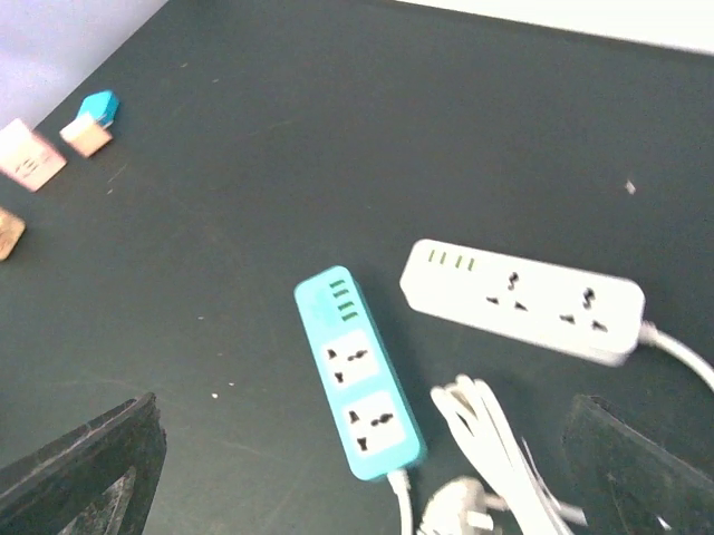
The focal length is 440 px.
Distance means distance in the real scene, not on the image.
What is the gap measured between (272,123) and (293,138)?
4.5 cm

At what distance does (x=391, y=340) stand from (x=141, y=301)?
0.883ft

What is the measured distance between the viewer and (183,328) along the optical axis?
0.421 m

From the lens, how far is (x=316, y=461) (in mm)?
330

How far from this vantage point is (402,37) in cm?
52.9

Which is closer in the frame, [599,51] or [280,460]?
[280,460]

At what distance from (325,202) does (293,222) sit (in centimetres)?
3.7

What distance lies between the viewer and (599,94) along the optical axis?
0.413 metres

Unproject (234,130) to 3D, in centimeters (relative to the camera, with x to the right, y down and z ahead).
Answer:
(-14.9, -17.0, 53.4)

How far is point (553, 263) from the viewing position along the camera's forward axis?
0.349m

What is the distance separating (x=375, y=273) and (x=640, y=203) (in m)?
0.223

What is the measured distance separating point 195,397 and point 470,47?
0.462m

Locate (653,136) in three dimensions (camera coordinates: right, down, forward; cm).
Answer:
(25.6, -11.5, 37.7)

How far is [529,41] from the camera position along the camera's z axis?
1.538ft

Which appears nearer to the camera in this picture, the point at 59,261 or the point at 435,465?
the point at 435,465

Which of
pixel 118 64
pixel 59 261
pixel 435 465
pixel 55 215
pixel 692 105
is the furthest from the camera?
pixel 118 64

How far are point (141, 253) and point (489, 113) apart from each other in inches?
15.68

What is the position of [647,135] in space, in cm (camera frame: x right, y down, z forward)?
(25.2, -11.7, 37.9)

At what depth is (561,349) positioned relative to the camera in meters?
0.315

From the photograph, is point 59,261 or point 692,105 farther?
point 59,261

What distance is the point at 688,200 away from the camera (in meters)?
0.343

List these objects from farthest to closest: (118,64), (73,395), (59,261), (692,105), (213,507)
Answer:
(118,64)
(59,261)
(73,395)
(692,105)
(213,507)

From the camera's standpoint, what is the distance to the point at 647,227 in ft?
1.122
